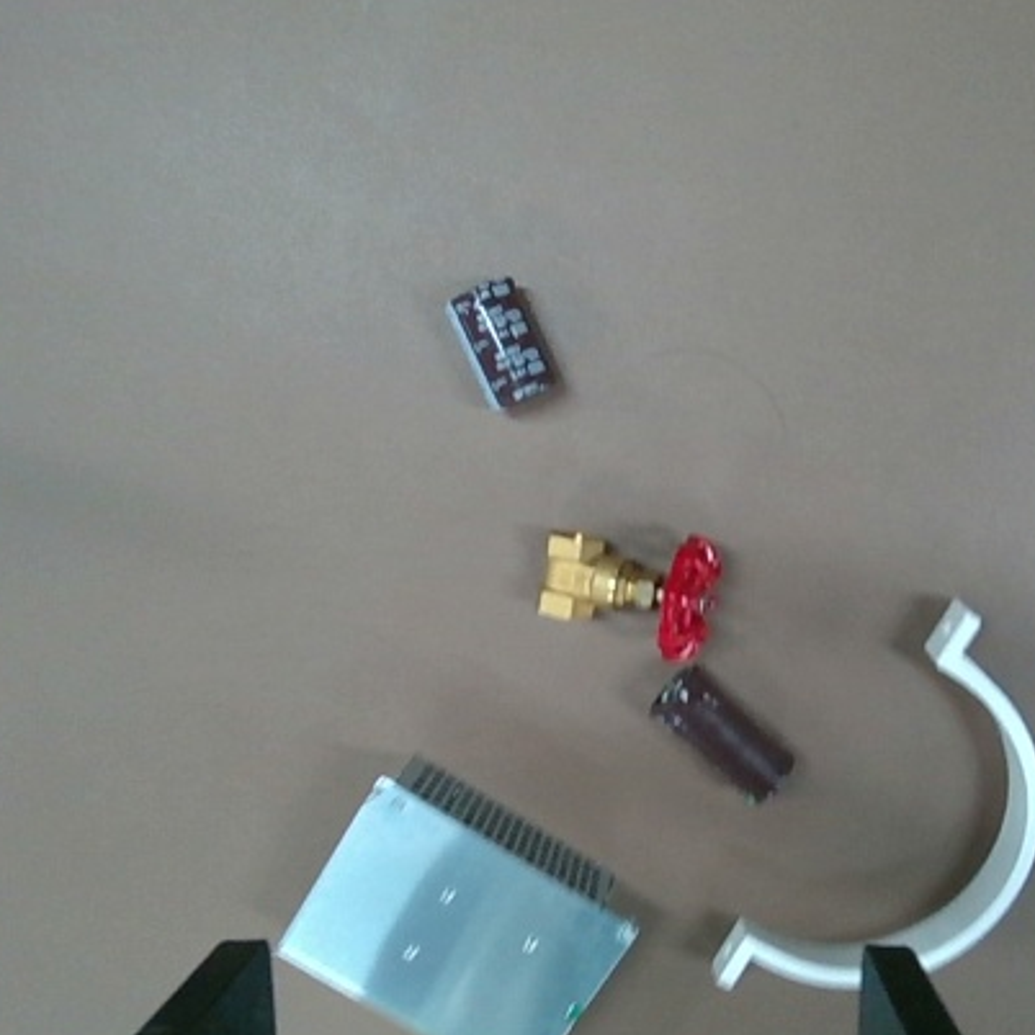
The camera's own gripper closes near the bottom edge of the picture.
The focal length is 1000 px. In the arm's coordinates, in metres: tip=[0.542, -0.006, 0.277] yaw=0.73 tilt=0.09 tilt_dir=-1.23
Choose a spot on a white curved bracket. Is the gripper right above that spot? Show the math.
White curved bracket: pixel (1023, 812)
Where the gripper would land: (628, 651)
Gap right in the picture ≈ 0.171 m
Gap up in the picture ≈ -0.068 m
Picture right, in the arm's axes = (cos(yaw), sin(yaw)) = (cos(0.73), sin(0.73)) = (0.745, 0.667)
Picture up, in the arm's axes = (-sin(yaw), cos(yaw)) = (-0.667, 0.745)
Move = gap right × picture right + gap up × picture up = 0.171 × (0.745, 0.667) + (-0.068) × (-0.667, 0.745) = (0.173, 0.063) m
Target = tip + move = (0.542, -0.006) + (0.173, 0.063) = (0.715, 0.057) m
Length of the move = √(0.173² + 0.063²) = 0.184 m
Lined up (within 0.02 m)? 0.184 ≥ 0.02, so no
